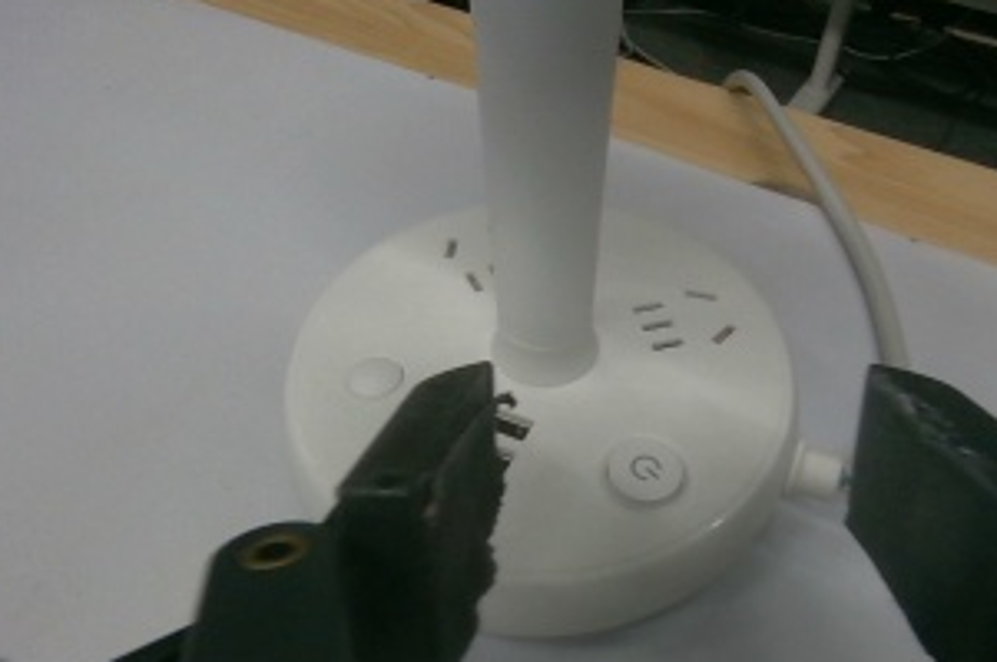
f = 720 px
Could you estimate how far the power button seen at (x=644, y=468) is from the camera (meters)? 0.147 m
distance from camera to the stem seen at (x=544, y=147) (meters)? 0.118 m
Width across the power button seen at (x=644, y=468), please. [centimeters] 1.5 cm
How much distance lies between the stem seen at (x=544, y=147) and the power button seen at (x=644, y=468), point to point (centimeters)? 6.6 cm
